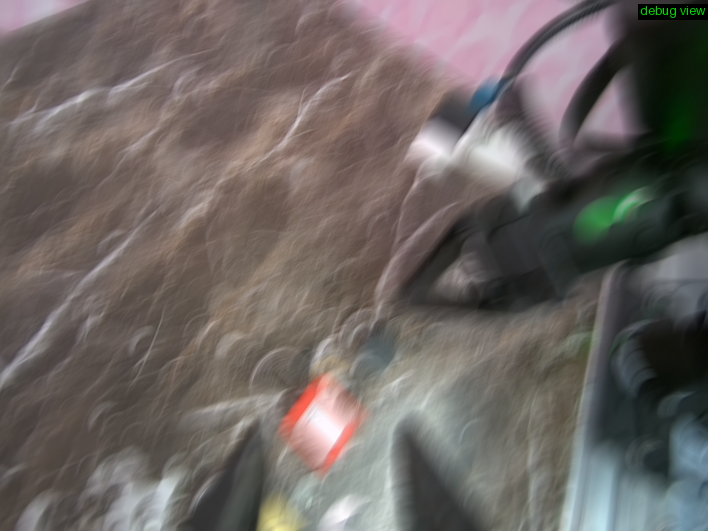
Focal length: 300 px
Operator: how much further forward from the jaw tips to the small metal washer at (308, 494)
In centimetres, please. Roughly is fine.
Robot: 6cm
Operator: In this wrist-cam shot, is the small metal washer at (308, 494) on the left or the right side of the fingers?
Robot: left
